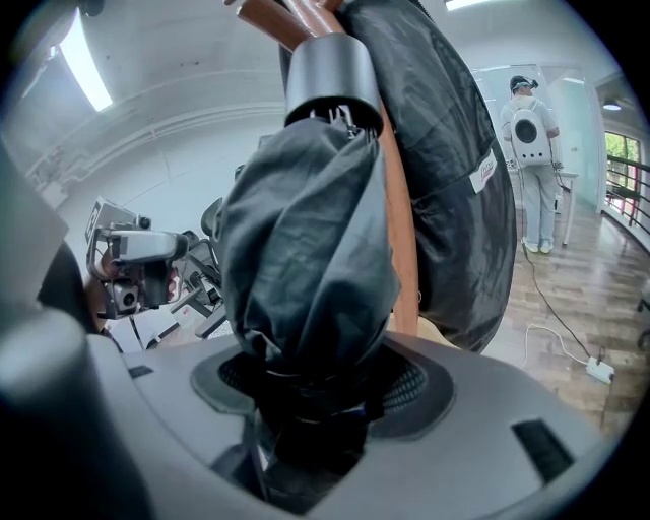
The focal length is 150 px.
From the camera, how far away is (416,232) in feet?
0.40

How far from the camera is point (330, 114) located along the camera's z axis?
0.231 ft

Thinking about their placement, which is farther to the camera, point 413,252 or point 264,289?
point 413,252

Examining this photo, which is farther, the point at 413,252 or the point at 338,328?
the point at 413,252

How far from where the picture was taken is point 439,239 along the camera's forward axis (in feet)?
0.37

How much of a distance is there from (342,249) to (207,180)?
3.53m

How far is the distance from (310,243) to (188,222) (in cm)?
341.9

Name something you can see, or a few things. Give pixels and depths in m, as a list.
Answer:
- folded black fabric umbrella (305, 253): 0.061 m

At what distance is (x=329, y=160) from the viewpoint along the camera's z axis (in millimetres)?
61

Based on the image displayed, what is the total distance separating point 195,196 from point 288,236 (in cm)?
345.5

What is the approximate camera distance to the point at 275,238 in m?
0.06

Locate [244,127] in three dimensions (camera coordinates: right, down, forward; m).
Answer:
(-1.695, -2.726, 2.422)

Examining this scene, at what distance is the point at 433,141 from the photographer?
78 millimetres

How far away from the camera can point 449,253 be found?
0.11 metres

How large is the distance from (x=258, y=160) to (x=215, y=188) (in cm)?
345.9

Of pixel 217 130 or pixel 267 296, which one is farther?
pixel 217 130

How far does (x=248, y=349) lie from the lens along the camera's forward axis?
66 millimetres

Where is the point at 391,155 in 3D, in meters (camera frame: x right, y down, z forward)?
(0.049, -0.075, 0.097)
